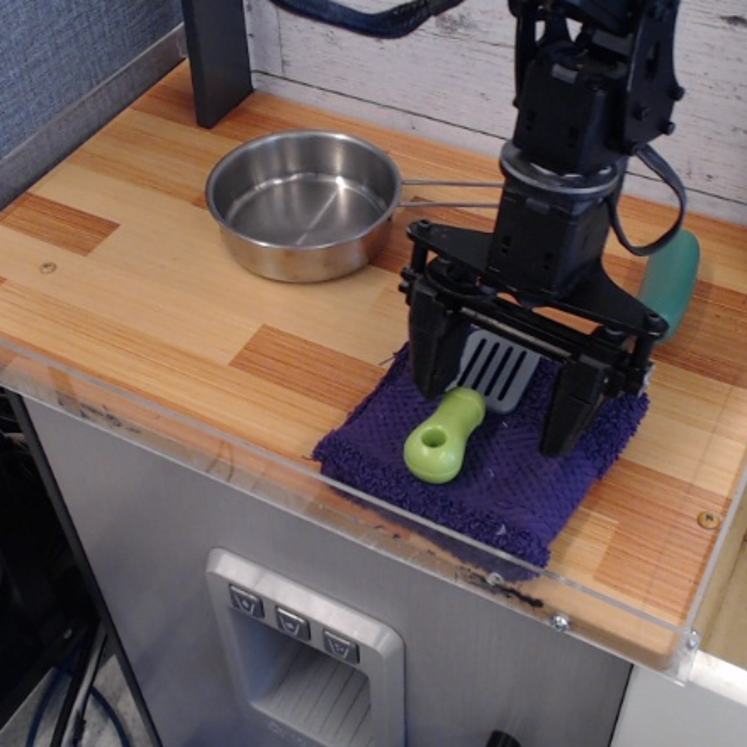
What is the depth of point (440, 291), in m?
0.38
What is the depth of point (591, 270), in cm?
37.8
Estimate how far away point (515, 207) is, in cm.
35.0
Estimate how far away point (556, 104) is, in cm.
32.6
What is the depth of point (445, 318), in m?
0.39
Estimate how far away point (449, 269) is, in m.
0.39
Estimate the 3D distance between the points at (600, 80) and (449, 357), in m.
0.13
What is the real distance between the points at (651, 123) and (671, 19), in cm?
3.6
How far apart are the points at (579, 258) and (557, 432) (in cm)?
6.5
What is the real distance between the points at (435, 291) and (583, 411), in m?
0.07
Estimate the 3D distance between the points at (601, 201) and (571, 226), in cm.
2.3
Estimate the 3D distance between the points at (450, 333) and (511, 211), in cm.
6.8
